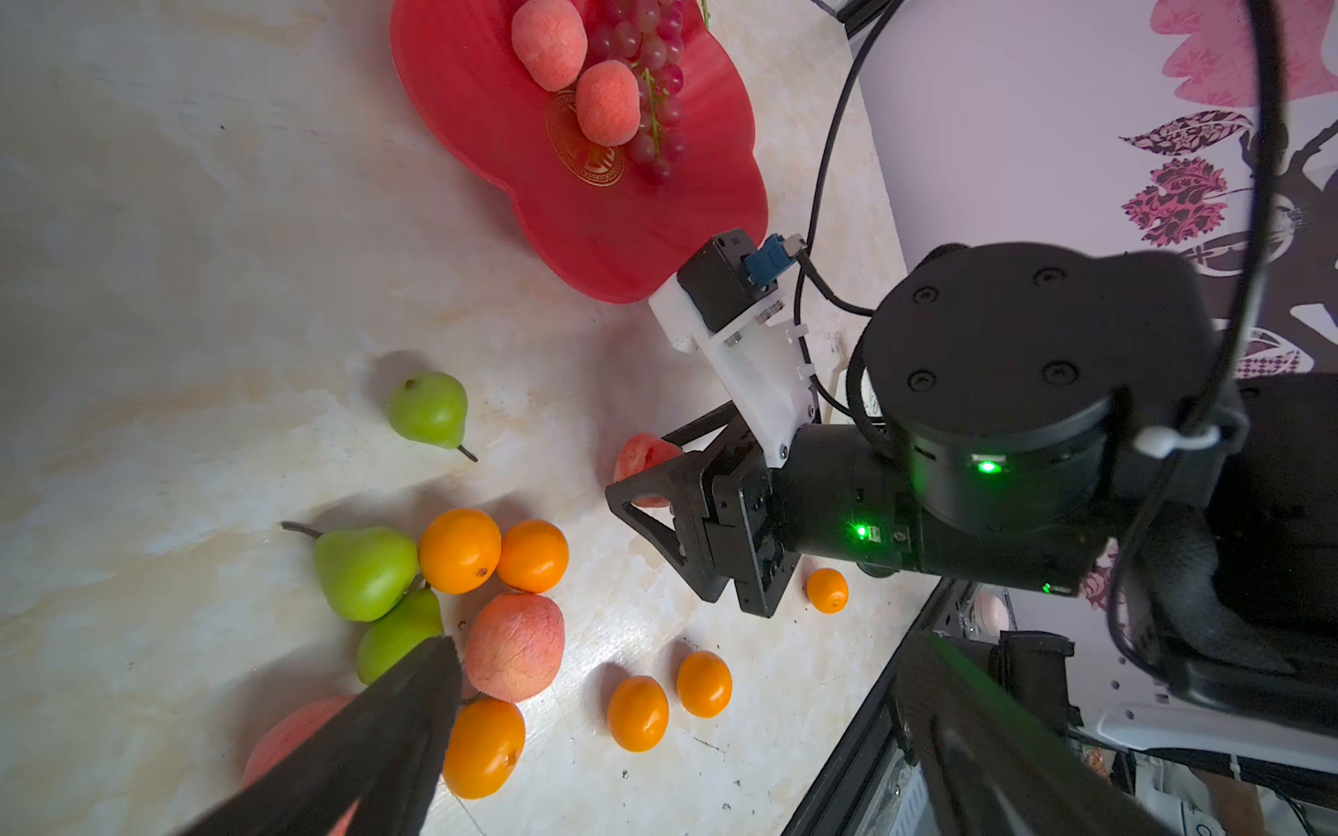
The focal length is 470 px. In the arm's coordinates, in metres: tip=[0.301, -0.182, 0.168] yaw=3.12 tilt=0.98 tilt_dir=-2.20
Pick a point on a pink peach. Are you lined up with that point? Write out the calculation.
Pink peach: at (559, 65)
Going straight down, the gripper lands at: (441, 600)
Offset right in the picture ≈ 0.018 m
Offset up in the picture ≈ 0.267 m
Picture right, in the arm's axes = (cos(yaw), sin(yaw)) = (cos(3.12), sin(3.12)) = (-1.000, 0.022)
Picture up, in the arm's axes = (-sin(yaw), cos(yaw)) = (-0.022, -1.000)
Move = offset right * picture right + offset up * picture up = 0.018 * (-1.000, 0.022) + 0.267 * (-0.022, -1.000) = (-0.024, -0.267) m
New position = tip + move = (0.301, -0.182) + (-0.024, -0.267) = (0.277, -0.449) m
Length of the move = sqrt((-0.024)^2 + (-0.267)^2) = 0.268 m
Lined up (within 0.02 m)? 0.268 >= 0.02, so no
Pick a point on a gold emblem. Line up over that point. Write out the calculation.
Gold emblem: at (596, 164)
Going straight down, the gripper lands at: (441, 600)
Offset right in the picture ≈ 0.062 m
Offset up in the picture ≈ 0.248 m
Picture right, in the arm's axes = (cos(yaw), sin(yaw)) = (cos(3.12), sin(3.12)) = (-1.000, 0.022)
Picture up, in the arm's axes = (-sin(yaw), cos(yaw)) = (-0.022, -1.000)
Move = offset right * picture right + offset up * picture up = 0.062 * (-1.000, 0.022) + 0.248 * (-0.022, -1.000) = (-0.067, -0.247) m
New position = tip + move = (0.301, -0.182) + (-0.067, -0.247) = (0.234, -0.429) m
Length of the move = sqrt((-0.067)^2 + (-0.247)^2) = 0.256 m
Lined up already (within 0.02 m)? 0.256 >= 0.02, so no
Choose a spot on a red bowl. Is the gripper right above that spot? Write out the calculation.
Red bowl: at (615, 230)
Going straight down, the gripper lands at: (441, 600)
Offset right in the picture ≈ 0.079 m
Offset up in the picture ≈ 0.210 m
Picture right, in the arm's axes = (cos(yaw), sin(yaw)) = (cos(3.12), sin(3.12)) = (-1.000, 0.022)
Picture up, in the arm's axes = (-sin(yaw), cos(yaw)) = (-0.022, -1.000)
Move = offset right * picture right + offset up * picture up = 0.079 * (-1.000, 0.022) + 0.210 * (-0.022, -1.000) = (-0.084, -0.208) m
New position = tip + move = (0.301, -0.182) + (-0.084, -0.208) = (0.217, -0.390) m
Length of the move = sqrt((-0.084)^2 + (-0.208)^2) = 0.224 m
Lined up (within 0.02 m)? 0.224 >= 0.02, so no
